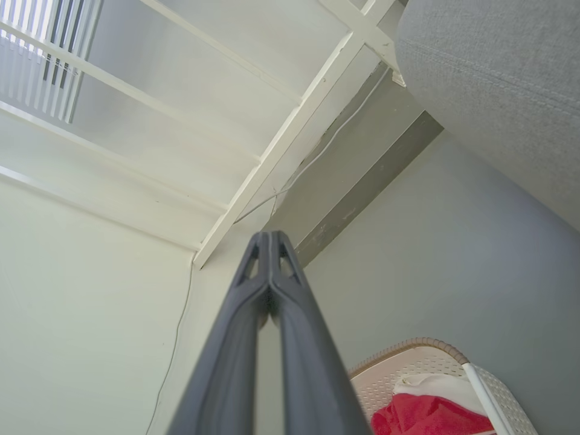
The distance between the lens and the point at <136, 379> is 85.8 cm.
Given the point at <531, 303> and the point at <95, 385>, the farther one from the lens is the point at <95, 385>.
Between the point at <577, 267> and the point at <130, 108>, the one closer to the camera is the point at <577, 267>.
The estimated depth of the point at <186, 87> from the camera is 84.4 cm.
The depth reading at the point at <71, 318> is 77.4 cm.
